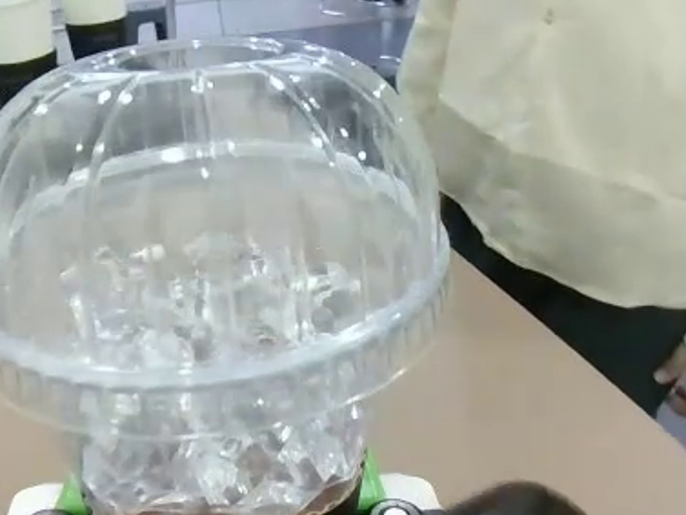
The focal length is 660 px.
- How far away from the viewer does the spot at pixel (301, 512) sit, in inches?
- 3.8 in
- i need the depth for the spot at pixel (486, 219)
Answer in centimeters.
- 64.1 cm
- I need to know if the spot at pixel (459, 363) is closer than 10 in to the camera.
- nope
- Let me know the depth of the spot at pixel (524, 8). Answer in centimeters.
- 53.8 cm
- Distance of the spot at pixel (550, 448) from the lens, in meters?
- 0.331 m
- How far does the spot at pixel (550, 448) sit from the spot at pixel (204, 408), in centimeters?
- 29.0 cm
